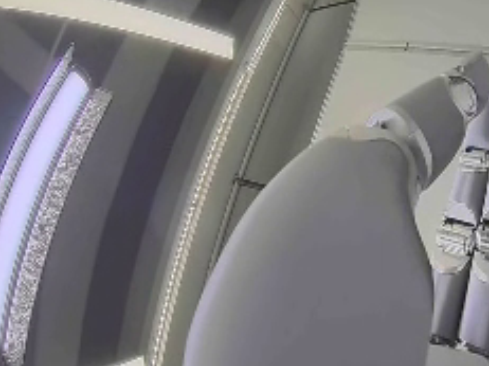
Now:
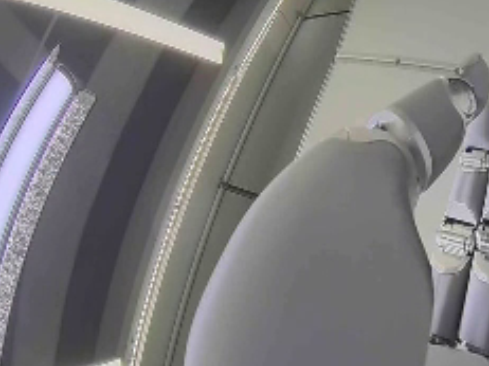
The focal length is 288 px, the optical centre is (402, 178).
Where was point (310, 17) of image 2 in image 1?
[317, 9]
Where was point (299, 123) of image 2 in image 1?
[312, 114]
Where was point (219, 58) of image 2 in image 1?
[229, 53]
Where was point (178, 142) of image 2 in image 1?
[193, 140]
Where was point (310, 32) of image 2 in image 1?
[318, 23]
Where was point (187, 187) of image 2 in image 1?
[203, 183]
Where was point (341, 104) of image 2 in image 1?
[354, 91]
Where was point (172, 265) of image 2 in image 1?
[191, 262]
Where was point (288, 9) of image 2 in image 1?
[295, 2]
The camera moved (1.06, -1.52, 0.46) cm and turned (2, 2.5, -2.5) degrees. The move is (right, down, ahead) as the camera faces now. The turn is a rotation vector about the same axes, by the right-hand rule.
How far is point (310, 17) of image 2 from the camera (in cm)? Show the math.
In image 1: (317, 9)
Lens distortion: too large to triangulate
Depth ~ 181.7 cm
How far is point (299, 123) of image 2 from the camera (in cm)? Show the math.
In image 1: (312, 114)
Lens distortion: too large to triangulate
Depth ~ 154.9 cm
